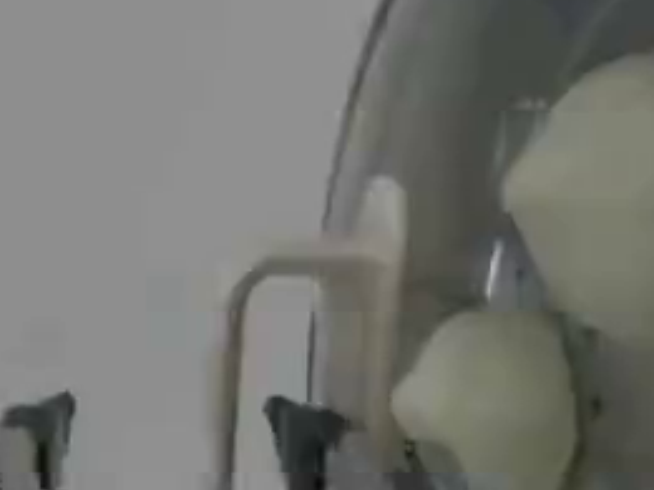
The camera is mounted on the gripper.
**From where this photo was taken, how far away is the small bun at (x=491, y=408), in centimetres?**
Around 30.3 centimetres.

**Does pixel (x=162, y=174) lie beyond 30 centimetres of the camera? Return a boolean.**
true

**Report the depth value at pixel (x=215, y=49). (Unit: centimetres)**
Estimated at 53.8 centimetres.

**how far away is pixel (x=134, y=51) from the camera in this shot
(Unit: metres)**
0.526 metres.

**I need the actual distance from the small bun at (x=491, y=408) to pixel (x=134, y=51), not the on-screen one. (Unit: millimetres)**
approx 338 millimetres

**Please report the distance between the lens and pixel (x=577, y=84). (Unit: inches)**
It's about 11.3 inches away.

